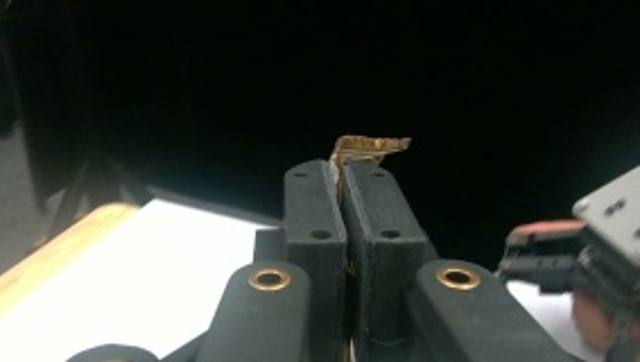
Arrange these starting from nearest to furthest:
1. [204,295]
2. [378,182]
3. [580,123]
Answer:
[378,182] < [204,295] < [580,123]

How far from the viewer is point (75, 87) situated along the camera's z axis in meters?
1.38

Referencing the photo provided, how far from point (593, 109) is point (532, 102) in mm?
87

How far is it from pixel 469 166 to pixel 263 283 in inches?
33.37

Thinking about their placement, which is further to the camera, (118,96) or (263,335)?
(118,96)

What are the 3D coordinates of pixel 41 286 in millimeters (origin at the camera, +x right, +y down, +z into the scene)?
(-266, 100, 452)

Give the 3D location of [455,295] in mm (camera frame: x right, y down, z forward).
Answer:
(20, 17, 72)

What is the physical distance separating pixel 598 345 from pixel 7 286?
0.51 meters

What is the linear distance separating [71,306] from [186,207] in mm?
214

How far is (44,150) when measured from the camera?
56.62 inches

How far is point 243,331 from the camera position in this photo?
0.206ft

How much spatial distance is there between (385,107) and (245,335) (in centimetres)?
88.6

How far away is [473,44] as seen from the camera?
816 millimetres

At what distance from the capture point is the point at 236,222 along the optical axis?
57.5 centimetres

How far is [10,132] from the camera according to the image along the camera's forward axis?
2.32m

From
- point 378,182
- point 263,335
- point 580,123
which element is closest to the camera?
point 263,335

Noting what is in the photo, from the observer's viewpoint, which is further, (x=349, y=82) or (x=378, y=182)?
(x=349, y=82)

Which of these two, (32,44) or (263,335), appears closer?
(263,335)

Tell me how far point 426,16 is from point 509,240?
21.36 inches

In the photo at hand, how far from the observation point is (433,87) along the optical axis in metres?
0.87

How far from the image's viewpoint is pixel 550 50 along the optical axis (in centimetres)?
77.3

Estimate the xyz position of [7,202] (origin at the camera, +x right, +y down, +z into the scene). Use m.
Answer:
(-1.166, 0.080, 1.781)

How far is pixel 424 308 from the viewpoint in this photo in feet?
0.24
